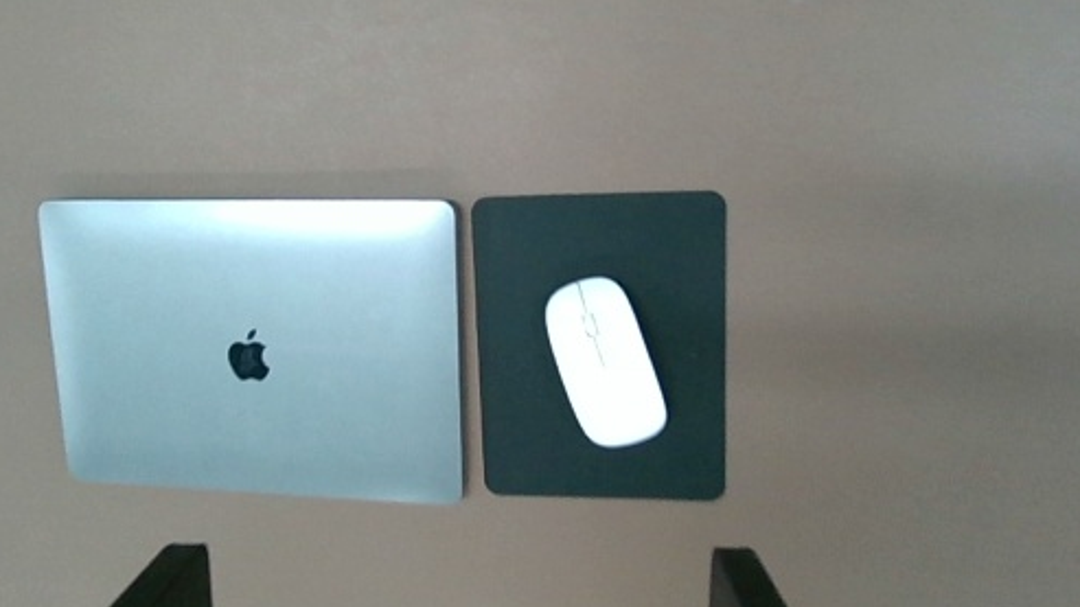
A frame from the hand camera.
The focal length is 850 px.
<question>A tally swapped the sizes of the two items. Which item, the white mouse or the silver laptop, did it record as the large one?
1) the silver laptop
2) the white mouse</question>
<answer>2</answer>
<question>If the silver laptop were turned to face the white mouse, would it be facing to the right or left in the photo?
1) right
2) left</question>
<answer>1</answer>
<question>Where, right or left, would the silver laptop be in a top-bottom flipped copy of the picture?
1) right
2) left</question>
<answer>2</answer>
